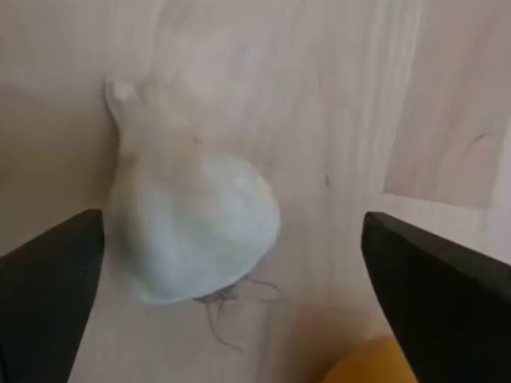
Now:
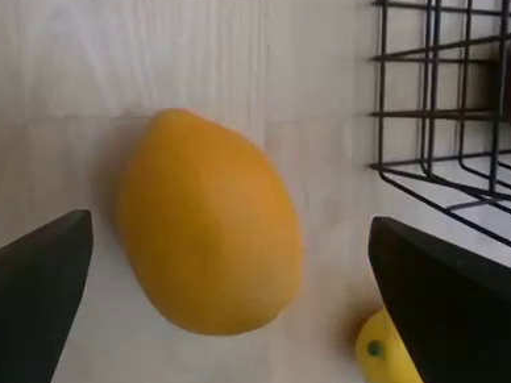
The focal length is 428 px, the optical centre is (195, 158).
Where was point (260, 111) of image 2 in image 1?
hidden
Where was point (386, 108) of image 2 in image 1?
out of view
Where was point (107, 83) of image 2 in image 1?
[320, 273]
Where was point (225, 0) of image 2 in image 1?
[448, 210]
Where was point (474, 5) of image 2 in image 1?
out of view
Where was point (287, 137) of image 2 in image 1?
hidden
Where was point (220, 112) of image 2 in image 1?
hidden
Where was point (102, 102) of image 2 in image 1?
[311, 289]
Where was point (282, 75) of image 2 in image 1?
hidden
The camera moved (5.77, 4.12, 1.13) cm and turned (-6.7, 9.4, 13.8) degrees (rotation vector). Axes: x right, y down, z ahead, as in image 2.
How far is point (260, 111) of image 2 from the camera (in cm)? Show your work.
Same point in image 1: hidden, so can't triangulate
Estimated depth: about 17.8 cm
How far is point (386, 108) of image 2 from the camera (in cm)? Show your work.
Same point in image 1: out of view, so can't triangulate
Estimated depth: about 20.4 cm
